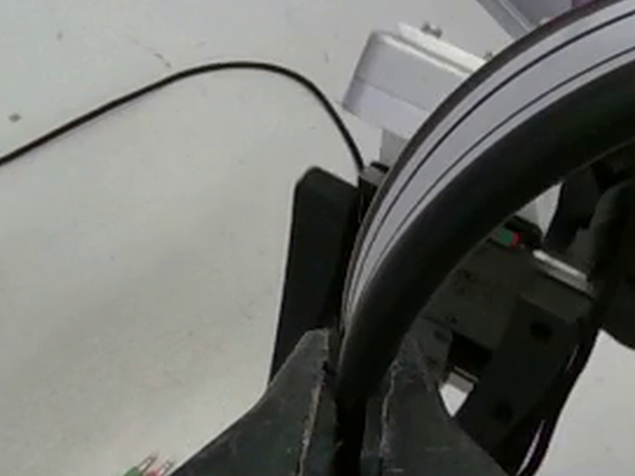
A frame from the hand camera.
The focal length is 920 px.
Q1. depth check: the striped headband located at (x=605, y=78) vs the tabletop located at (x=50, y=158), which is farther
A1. the tabletop

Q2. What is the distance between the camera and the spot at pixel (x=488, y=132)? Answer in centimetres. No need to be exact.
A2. 11 cm

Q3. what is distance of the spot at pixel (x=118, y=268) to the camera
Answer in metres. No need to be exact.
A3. 0.59 m

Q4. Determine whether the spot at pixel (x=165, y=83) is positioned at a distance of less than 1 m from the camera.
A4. yes

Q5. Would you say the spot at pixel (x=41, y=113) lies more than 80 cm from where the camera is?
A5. no

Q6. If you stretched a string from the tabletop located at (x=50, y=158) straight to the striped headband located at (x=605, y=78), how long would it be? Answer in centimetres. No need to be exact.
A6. 55 cm

